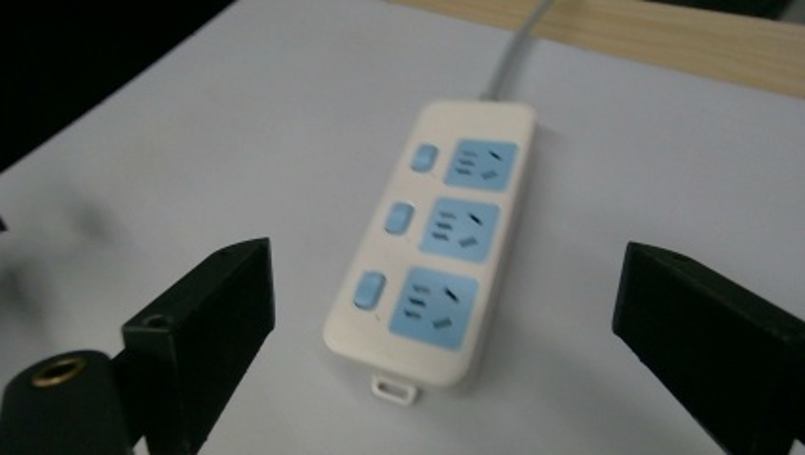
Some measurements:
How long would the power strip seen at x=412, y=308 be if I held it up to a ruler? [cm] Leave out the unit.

17.4

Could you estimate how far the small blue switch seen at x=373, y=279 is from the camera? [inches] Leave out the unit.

7.9

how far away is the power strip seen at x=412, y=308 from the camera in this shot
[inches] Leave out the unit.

7.4

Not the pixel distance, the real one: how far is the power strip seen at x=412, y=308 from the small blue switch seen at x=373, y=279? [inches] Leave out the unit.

1.0

